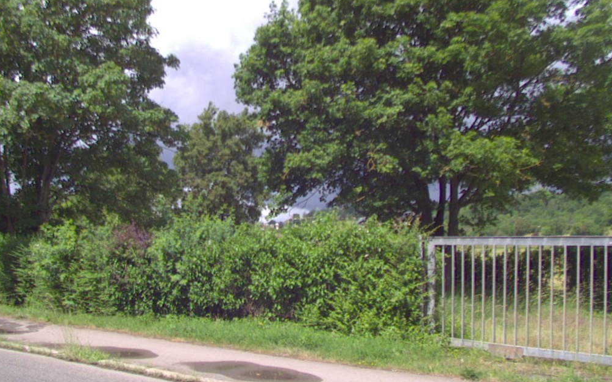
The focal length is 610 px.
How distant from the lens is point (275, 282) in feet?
36.7

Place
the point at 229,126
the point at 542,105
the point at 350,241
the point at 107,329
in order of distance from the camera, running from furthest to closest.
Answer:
the point at 229,126, the point at 542,105, the point at 107,329, the point at 350,241

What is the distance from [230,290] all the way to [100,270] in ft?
13.7

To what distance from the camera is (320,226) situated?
37.6 ft

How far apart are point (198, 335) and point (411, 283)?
380 cm

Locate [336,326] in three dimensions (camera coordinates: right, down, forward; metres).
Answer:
(0.53, 2.32, 10.69)

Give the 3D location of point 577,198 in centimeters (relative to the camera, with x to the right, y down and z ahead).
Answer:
(787, 26, 1912)

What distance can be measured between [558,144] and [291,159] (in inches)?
345

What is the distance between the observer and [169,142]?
69.7ft

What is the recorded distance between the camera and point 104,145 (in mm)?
23847

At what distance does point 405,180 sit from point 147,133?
28.9ft

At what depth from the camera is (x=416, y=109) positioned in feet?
64.9

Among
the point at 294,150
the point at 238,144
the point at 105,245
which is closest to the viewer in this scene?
the point at 105,245

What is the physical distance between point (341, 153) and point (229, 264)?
720 centimetres

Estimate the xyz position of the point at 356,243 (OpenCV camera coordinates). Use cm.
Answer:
(85, 88, 1058)

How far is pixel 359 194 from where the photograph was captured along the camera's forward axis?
23.0 metres

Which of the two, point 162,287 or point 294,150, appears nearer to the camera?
point 162,287

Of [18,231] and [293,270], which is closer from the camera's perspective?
[293,270]

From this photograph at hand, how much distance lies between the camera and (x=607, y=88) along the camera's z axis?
16.9 meters

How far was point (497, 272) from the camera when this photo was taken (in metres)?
9.45

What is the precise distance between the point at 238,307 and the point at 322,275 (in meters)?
1.86

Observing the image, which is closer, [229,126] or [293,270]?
[293,270]

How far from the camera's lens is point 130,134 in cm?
2107
